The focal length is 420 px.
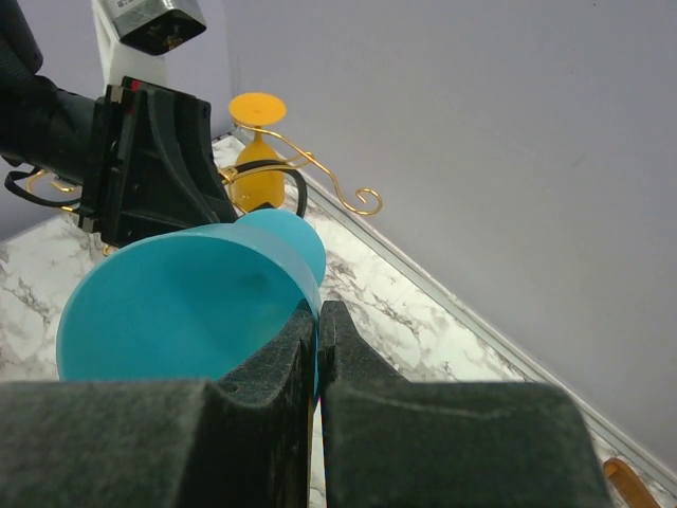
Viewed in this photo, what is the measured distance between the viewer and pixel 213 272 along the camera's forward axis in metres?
0.168

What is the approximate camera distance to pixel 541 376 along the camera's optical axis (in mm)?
673

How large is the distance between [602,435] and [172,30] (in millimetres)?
749

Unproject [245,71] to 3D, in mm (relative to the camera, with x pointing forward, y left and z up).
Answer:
(832, 190, 370)

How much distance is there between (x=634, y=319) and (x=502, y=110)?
316 mm

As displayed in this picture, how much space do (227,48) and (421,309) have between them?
63.2 cm

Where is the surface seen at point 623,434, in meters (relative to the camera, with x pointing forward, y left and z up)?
(0.631, -0.434, -0.273)

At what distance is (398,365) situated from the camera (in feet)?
2.123

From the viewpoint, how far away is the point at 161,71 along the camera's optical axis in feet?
0.905

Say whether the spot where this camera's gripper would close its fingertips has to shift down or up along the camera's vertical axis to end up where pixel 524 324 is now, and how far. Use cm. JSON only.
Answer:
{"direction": "down", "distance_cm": 9.2}

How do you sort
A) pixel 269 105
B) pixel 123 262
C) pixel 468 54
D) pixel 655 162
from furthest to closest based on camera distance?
pixel 269 105 > pixel 468 54 > pixel 655 162 > pixel 123 262

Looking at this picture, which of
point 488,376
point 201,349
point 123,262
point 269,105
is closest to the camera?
point 123,262

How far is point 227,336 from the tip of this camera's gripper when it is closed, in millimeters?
54

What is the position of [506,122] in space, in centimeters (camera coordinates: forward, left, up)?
(51.5, -20.6, 16.6)

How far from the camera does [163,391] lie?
34 millimetres

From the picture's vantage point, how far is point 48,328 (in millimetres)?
605

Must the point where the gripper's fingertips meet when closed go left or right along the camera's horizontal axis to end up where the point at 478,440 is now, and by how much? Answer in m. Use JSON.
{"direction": "right", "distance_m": 0.017}

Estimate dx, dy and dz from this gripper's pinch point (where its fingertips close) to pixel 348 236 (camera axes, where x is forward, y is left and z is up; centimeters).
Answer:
(63.9, -2.2, 5.5)

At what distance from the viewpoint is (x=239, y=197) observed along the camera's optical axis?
643mm

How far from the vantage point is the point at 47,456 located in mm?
31

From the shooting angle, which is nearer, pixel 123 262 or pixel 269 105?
pixel 123 262

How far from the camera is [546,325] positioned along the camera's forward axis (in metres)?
0.639

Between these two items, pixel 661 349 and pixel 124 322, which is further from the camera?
pixel 661 349

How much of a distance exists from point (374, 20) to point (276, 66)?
25.4cm

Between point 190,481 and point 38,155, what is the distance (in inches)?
12.17

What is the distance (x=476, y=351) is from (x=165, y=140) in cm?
58.8

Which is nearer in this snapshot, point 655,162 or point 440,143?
point 655,162
